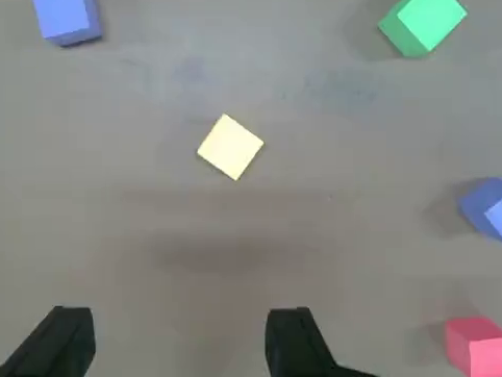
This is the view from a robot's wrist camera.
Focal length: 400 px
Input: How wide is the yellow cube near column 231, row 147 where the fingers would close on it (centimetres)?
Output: 6.5 cm
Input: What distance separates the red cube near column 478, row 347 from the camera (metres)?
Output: 0.556 m
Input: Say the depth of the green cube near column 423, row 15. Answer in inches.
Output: 19.0 in
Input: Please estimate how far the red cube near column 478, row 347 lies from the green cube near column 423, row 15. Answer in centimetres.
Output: 45.3 cm
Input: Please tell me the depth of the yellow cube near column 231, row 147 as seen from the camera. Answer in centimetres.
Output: 50.2 cm
